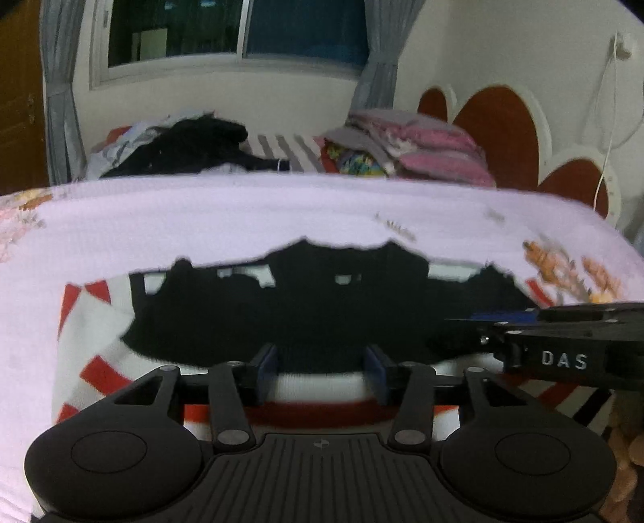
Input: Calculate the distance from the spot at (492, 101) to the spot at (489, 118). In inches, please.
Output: 3.8
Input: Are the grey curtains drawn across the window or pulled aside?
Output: They're pulled aside, leaving the window glass exposed.
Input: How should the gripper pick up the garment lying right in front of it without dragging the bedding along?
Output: Pinch a raised fold of the garment lightly and lift straight up so the bedding underneath isn't caught.
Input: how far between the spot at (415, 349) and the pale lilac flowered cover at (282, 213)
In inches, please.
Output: 8.4
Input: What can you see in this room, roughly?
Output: A bed with a flowered cover, a striped garment with a black top part, piles of fabric, a window, grey curtains, a scalloped headboard and a white cable.
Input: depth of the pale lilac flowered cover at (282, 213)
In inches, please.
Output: 13.3
